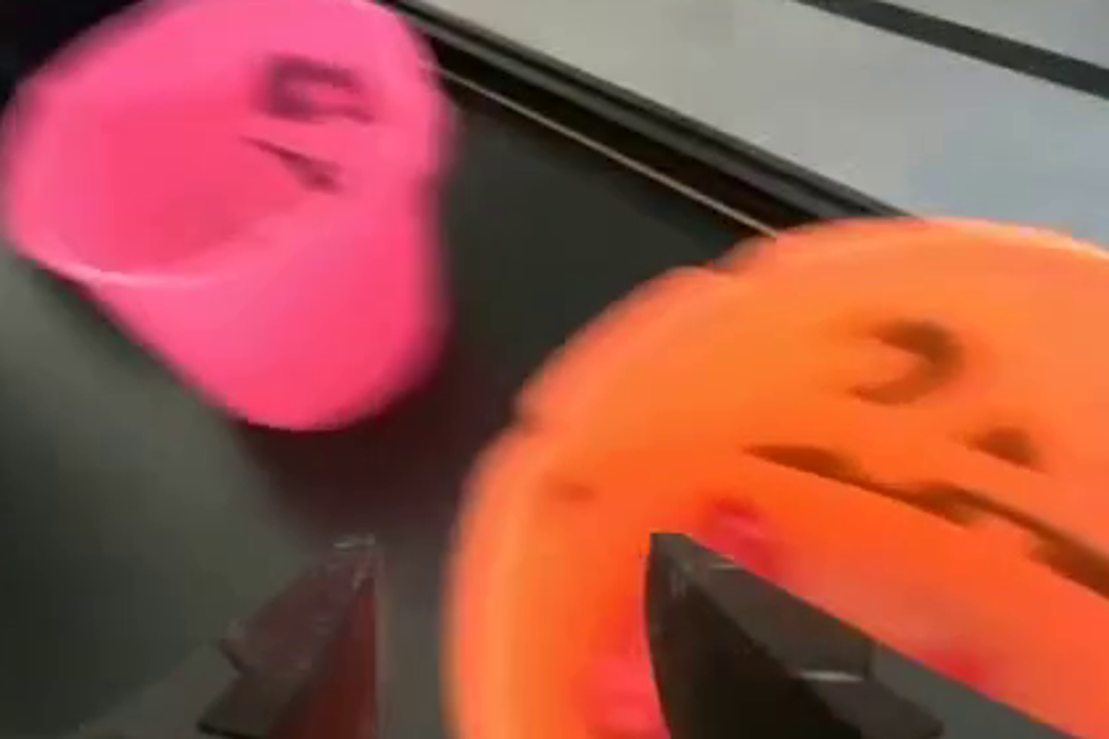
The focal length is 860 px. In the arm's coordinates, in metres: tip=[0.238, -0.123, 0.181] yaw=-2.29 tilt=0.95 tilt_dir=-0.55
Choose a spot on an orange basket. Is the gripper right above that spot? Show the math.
Orange basket: at (967, 492)
Spot straight below the gripper: (575, 727)
Error right in the picture ~ 0.098 m
Error up in the picture ~ 0.058 m
Picture right, in the arm's axes = (cos(yaw), sin(yaw)) = (cos(-2.29), sin(-2.29)) = (-0.659, -0.752)
Picture up, in the arm's axes = (-sin(yaw), cos(yaw)) = (0.752, -0.659)
Move = error right * picture right + error up * picture up = 0.098 * (-0.659, -0.752) + 0.058 * (0.752, -0.659) = (-0.021, -0.112) m
Goal = tip + move = (0.238, -0.123) + (-0.021, -0.112) = (0.217, -0.235) m
Length of the move = sqrt((-0.021)**2 + (-0.112)**2) = 0.114 m
Lined up (within 0.02 m)? 0.114 >= 0.02, so no
